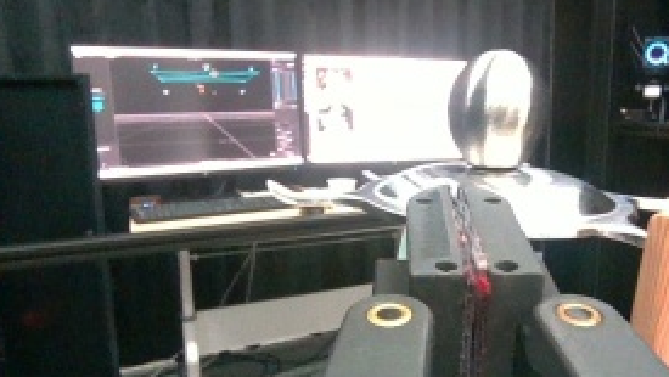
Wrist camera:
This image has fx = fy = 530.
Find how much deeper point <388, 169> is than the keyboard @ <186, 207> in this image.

Just about 0.36 metres.

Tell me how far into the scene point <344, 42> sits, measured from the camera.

Somewhere near 2.10 metres.

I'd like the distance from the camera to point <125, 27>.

Its depth is about 1.87 metres.

